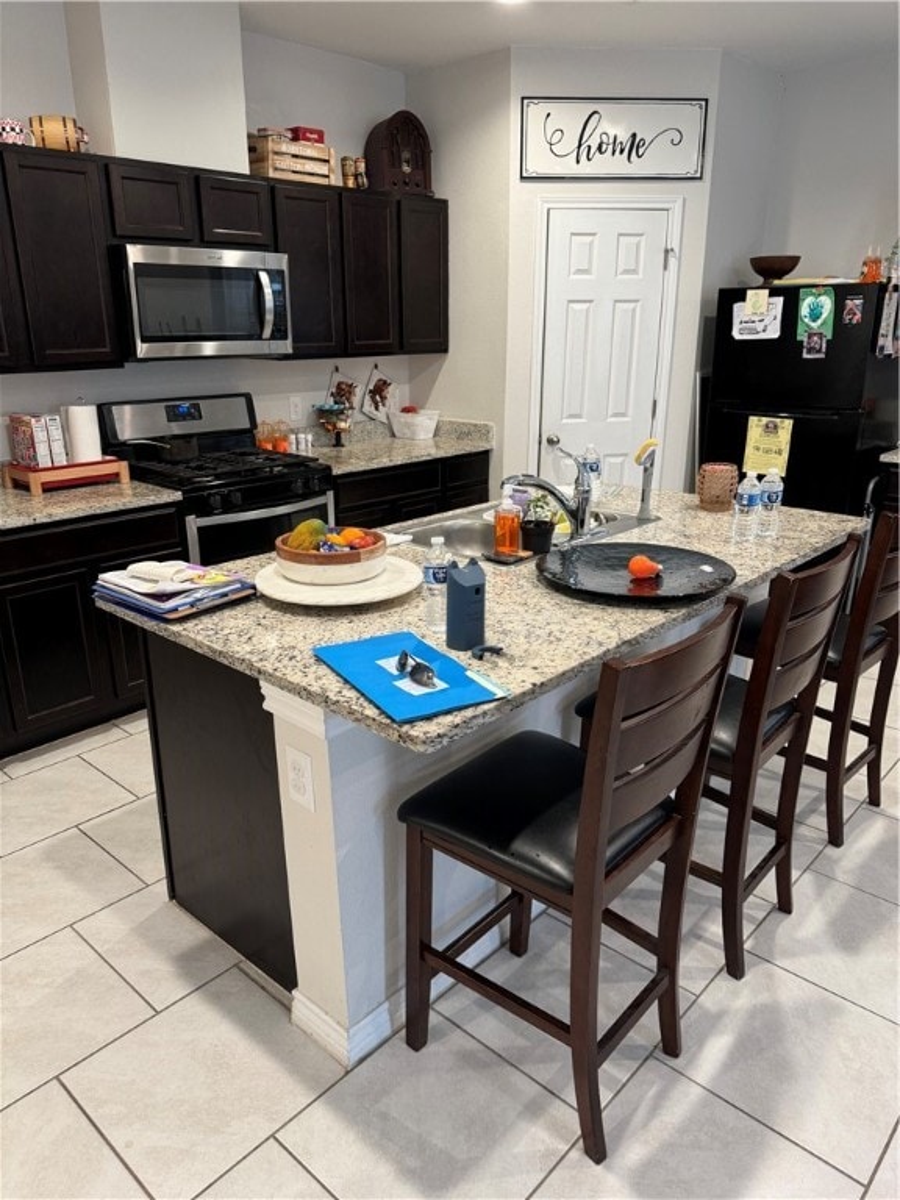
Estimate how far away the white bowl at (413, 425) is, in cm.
476.2
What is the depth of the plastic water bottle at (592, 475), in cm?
260.7
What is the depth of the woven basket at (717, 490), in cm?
286.7
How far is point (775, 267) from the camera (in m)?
4.320
